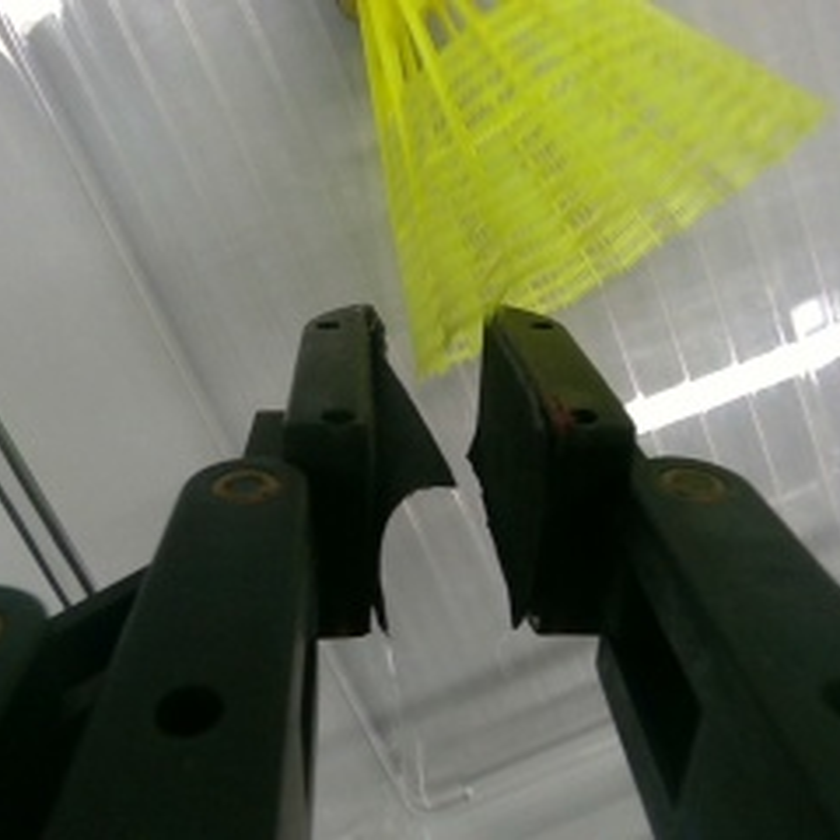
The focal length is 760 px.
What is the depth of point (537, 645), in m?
0.168
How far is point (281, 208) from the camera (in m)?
0.142
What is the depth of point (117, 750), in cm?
4.9
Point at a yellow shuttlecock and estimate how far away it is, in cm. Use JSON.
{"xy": [575, 120], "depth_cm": 13.7}
